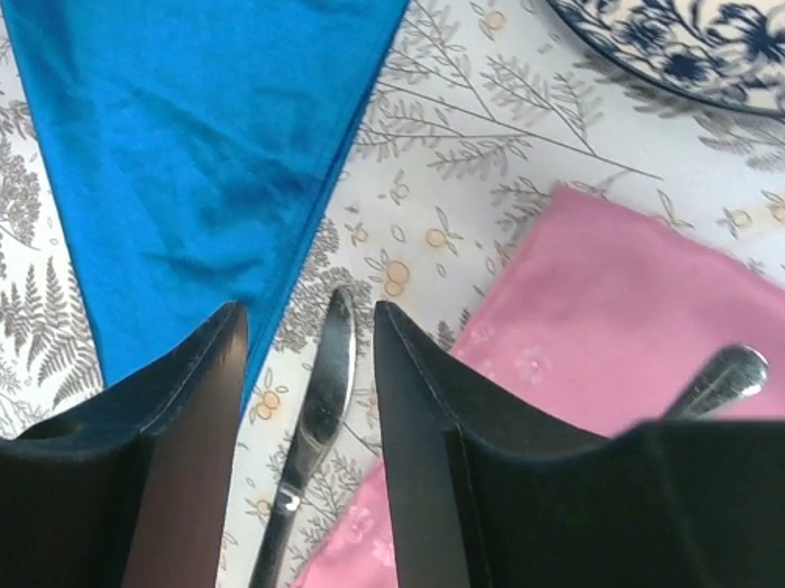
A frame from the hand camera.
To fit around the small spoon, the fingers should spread 0.7in.
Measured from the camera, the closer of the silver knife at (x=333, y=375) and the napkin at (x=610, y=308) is the napkin.
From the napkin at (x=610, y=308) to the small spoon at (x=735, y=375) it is 1.9in.
